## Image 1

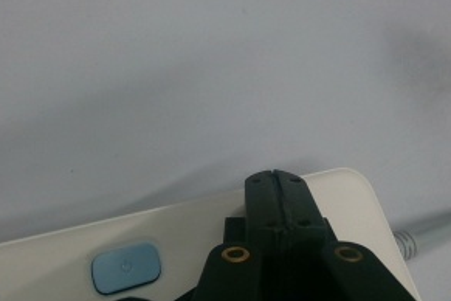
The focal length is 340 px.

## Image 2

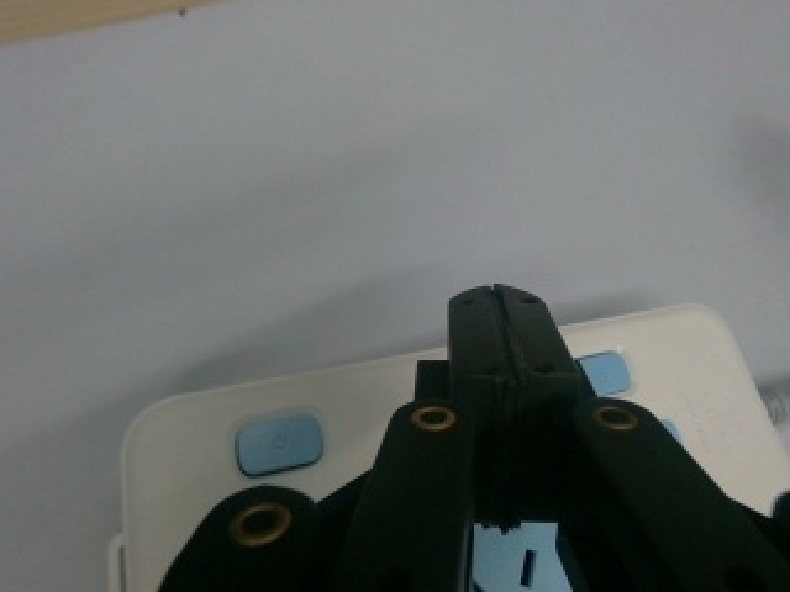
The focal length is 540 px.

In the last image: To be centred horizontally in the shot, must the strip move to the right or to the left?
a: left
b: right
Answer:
a
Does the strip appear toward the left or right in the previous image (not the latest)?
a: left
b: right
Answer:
a
